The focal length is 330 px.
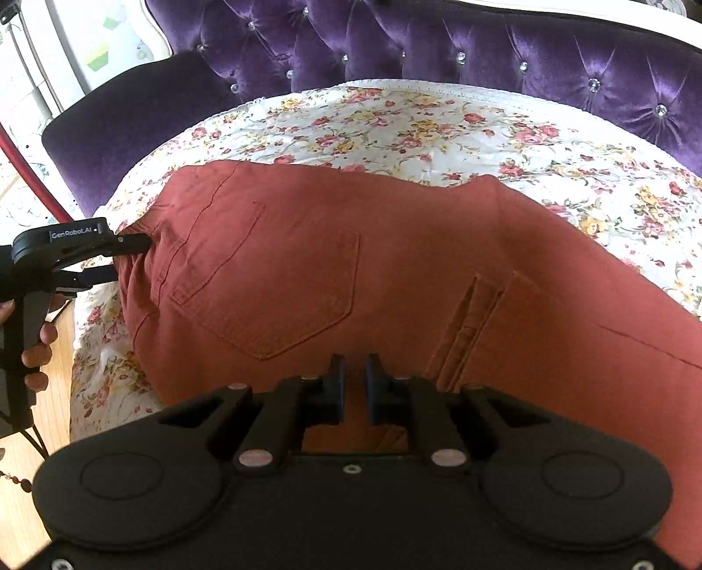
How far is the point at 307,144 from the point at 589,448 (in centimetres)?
35.6

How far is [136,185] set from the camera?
38.9 centimetres

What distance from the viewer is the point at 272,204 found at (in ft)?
0.753

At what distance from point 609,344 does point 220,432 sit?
16.7 centimetres

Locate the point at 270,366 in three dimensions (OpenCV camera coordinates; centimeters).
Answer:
(-4.3, 4.1, 16.2)

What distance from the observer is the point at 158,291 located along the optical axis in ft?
0.696

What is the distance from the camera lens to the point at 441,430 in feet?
0.213

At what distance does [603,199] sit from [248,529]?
0.296 meters

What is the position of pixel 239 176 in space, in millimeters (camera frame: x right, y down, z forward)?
(-99, -96, 261)

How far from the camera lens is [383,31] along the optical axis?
381 mm

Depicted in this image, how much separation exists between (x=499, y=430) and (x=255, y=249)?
0.191 m

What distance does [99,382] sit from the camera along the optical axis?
0.172 m

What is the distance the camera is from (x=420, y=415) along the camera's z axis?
0.237ft

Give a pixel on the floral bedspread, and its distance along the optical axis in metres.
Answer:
(438, 127), 0.306 metres

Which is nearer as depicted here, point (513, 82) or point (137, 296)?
point (137, 296)

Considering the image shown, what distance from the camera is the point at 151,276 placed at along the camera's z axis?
0.738 feet

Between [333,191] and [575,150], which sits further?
[575,150]

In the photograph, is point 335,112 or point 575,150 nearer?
point 575,150
